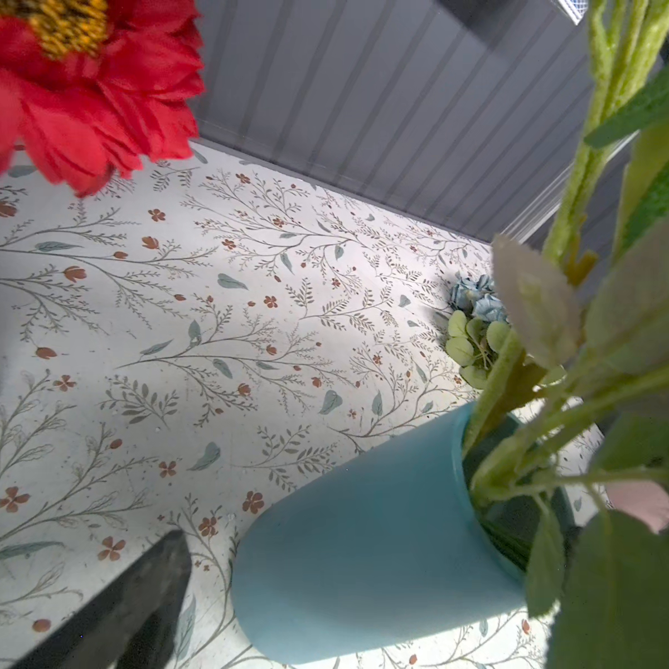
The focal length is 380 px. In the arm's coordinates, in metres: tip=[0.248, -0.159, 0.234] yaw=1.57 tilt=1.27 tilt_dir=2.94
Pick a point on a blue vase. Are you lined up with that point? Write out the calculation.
Blue vase: at (368, 565)
Spot straight below the gripper: (180, 645)
Gap right in the image ≈ 0.039 m
Gap up in the image ≈ 0.014 m
Image right, in the arm's axes = (cos(yaw), sin(yaw)) = (cos(1.57), sin(1.57)) = (0.001, 1.000)
Image up, in the arm's axes = (-sin(yaw), cos(yaw)) = (-1.000, 0.001)
Move = gap right * image right + gap up * image up = 0.039 * (0.001, 1.000) + 0.014 * (-1.000, 0.001) = (-0.014, 0.039) m
Goal = tip + move = (0.248, -0.159) + (-0.014, 0.039) = (0.234, -0.120) m
Distance to move = sqrt((-0.014)^2 + 0.039^2) = 0.041 m
Lined up (within 0.02 m)? 0.041 >= 0.02, so no
